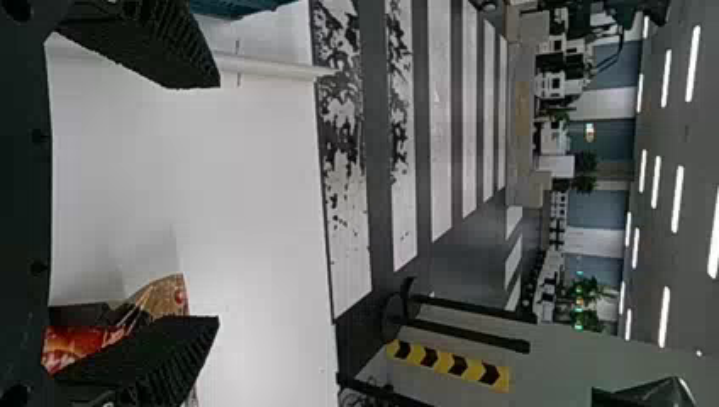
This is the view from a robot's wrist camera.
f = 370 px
Operator: Compare the depth of the spot at pixel 83,153 and the spot at pixel 153,234. Which is farther? Answer in JSON.
Robot: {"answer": "spot at pixel 153,234"}
Operator: Say the depth of the spot at pixel 70,167. In meters, please. Answer in JSON.
Robot: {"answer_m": 0.29}
Operator: Please report the distance between the lens and the spot at pixel 353,363. In meters, please. Answer in JSON.
Robot: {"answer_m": 2.15}
Operator: Could you work out the distance between the spot at pixel 565,351 and the spot at pixel 353,363? In meters, please. Answer in JSON.
Robot: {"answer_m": 1.37}
Operator: What distance is the spot at pixel 565,351 from the camera at? In meters, please. Answer in JSON.
Robot: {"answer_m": 2.35}
Operator: How much distance lies between the spot at pixel 31,307 and the spot at pixel 153,234, point to point? In meters, please. Answer in JSON.
Robot: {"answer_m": 0.27}
Operator: Is the spot at pixel 616,382 more in the foreground than the spot at pixel 31,307? Answer in JSON.
Robot: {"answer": false}
Operator: How far would I have to move to get from the spot at pixel 616,382 to the spot at pixel 70,167 in a straight line? In meters, please. Answer in JSON.
Robot: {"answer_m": 2.65}
